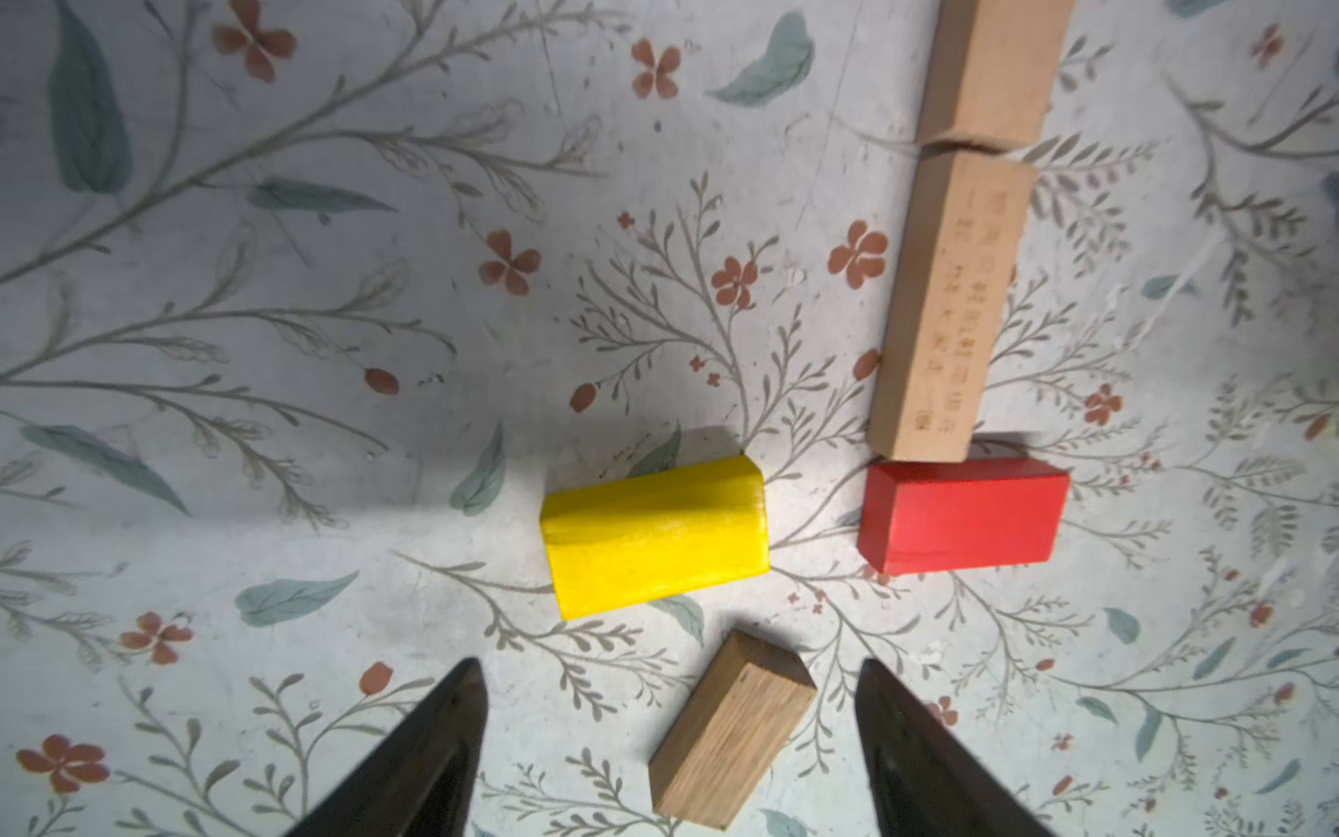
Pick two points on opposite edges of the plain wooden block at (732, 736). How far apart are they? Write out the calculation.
Physical size ≈ 3.2 cm
Opposite edges: (684, 707), (771, 761)
Size in the image = √((771 - 684)² + (761 - 707)²) = 102 px
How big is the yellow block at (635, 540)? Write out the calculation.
Physical size ≈ 5.8 cm
Opposite edges: (549, 560), (764, 511)
Size in the image = √((764 - 549)² + (560 - 511)²) = 221 px
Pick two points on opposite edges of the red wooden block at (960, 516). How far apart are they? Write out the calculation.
Physical size ≈ 6.2 cm
Opposite edges: (861, 520), (1062, 512)
Size in the image = √((1062 - 861)² + (520 - 512)²) = 201 px
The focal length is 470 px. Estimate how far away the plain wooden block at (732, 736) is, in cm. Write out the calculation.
Depth = focal length × physical size / size in the image = 470 × 3.2 / 102 = 14.7 cm
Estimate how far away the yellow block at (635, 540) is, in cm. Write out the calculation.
Depth = focal length × physical size / size in the image = 470 × 5.8 / 221 = 12.3 cm
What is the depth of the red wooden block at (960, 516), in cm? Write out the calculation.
Depth = focal length × physical size / size in the image = 470 × 6.2 / 201 = 14.5 cm
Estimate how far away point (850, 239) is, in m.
0.13
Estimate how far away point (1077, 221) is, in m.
0.14
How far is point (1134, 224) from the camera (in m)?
0.14
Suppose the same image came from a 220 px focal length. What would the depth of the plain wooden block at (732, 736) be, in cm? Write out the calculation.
Depth = focal length × physical size / size in the image = 220 × 3.2 / 102 = 6.9 cm
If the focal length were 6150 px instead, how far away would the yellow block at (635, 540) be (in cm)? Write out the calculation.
Depth = focal length × physical size / size in the image = 6150 × 5.8 / 221 = 161.4 cm
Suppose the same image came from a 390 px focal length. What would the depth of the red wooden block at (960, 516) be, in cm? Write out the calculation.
Depth = focal length × physical size / size in the image = 390 × 6.2 / 201 = 12.0 cm
